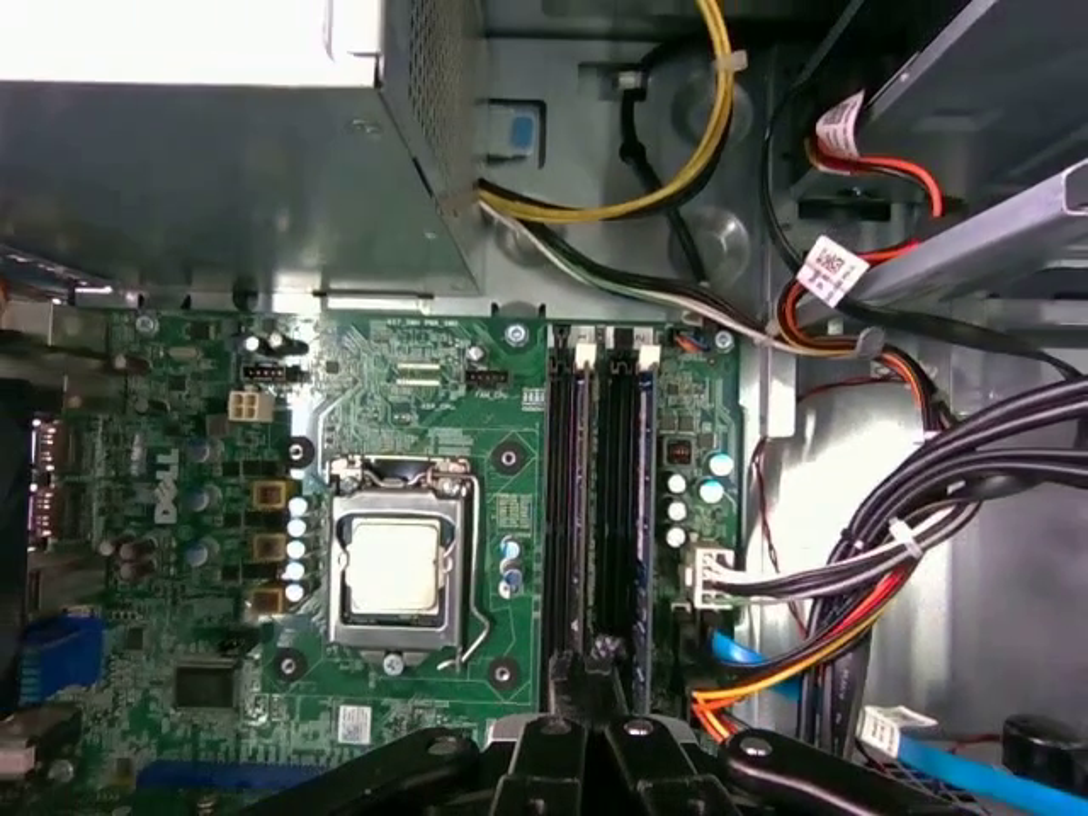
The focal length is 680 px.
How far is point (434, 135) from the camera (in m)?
0.143
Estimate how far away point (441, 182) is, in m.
0.152
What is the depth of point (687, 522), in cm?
22.8
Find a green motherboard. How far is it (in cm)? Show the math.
Position in the image: (323, 505)
Edge pixels: (102, 561), (697, 568)
Size in pixels = √((697 - 102)² + (568 - 561)²) = 595 px
Actual size ≈ 20.6 cm
Distance from the camera = focal length × actual size / size in pixels = 680 × 20.6 / 595 = 23.5 cm
